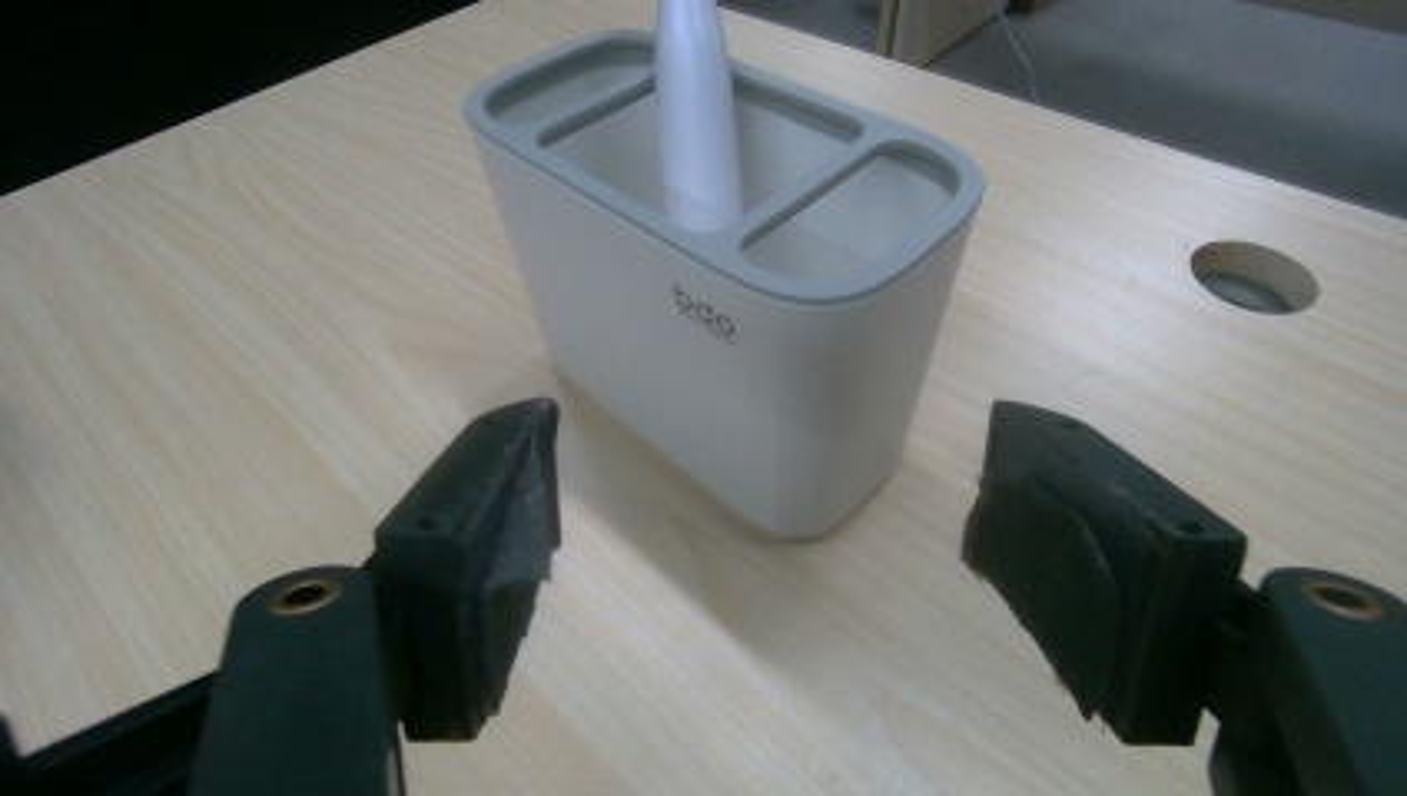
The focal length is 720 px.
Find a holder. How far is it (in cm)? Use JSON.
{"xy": [731, 280], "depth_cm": 16.0}
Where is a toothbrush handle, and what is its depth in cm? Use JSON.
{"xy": [698, 111], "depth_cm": 21.4}
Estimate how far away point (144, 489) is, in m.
0.269
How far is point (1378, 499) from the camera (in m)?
0.244
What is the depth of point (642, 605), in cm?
23.1
